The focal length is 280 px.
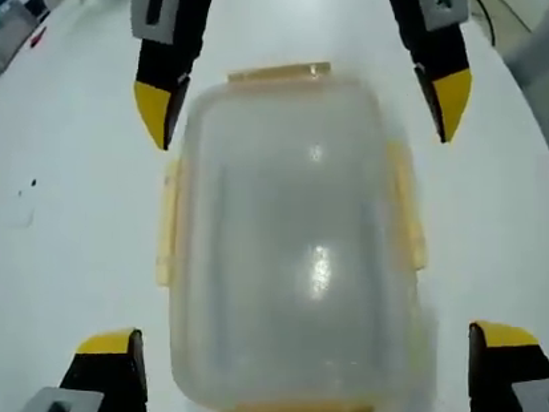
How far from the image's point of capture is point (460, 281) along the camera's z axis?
16.1 centimetres

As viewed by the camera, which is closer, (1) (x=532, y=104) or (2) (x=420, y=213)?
(2) (x=420, y=213)

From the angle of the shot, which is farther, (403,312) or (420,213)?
(420,213)

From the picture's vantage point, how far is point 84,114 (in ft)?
0.932

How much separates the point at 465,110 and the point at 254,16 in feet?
0.897

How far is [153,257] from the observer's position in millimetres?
201

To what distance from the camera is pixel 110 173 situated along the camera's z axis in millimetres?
239

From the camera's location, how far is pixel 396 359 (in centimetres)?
14.7

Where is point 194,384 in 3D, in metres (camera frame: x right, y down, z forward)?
(-0.057, 0.120, 0.159)

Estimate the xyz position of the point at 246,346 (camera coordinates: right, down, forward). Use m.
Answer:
(-0.020, 0.089, 0.164)

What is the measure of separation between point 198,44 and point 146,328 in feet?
0.617

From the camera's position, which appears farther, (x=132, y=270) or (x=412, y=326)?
(x=132, y=270)

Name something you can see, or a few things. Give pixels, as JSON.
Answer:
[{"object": "yellow latches", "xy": [169, 223]}, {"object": "clear plastic food container", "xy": [287, 246]}, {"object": "white desk", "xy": [48, 226]}]

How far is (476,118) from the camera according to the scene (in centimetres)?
20.5

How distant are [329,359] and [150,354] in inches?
5.02

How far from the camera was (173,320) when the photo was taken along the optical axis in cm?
17.8

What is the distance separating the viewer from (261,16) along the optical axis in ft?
0.982

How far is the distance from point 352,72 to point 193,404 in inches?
12.19
